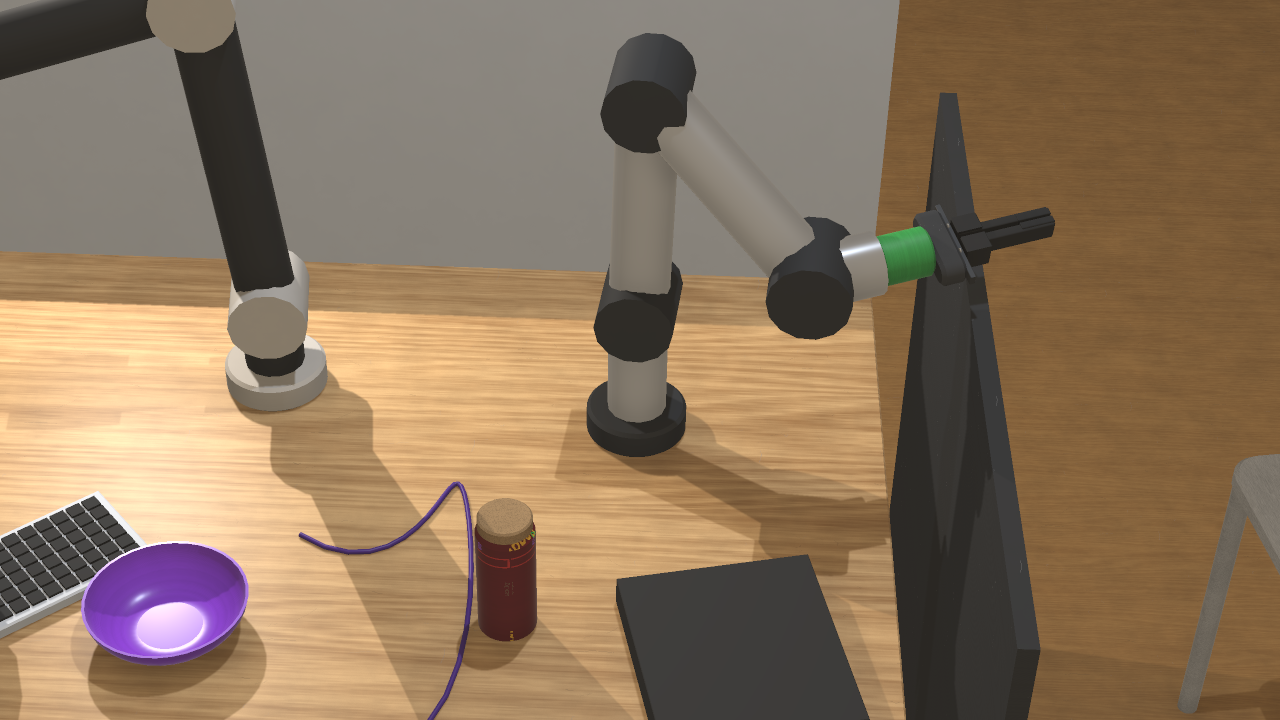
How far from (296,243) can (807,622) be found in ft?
3.22

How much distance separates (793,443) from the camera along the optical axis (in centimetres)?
249.8

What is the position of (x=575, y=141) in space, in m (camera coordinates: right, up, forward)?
(-0.081, 0.276, 2.741)

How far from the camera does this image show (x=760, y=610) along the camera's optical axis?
88.11 inches

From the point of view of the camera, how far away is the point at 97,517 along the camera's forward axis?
7.729ft

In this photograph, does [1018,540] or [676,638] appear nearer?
[1018,540]

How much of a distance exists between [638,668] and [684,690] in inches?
2.44

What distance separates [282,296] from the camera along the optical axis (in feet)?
8.01

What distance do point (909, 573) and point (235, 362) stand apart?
0.88 meters

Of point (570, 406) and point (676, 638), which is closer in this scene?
point (676, 638)

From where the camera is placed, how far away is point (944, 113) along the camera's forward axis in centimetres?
254.7

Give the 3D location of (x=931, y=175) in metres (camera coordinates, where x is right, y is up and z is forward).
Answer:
(0.355, 0.224, 2.641)

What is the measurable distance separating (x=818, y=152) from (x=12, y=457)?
1.04m

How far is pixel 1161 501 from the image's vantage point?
3.50 m

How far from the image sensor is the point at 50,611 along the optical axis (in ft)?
7.41

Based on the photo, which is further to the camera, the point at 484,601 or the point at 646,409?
the point at 646,409

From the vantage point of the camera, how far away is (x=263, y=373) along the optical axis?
2.52 meters
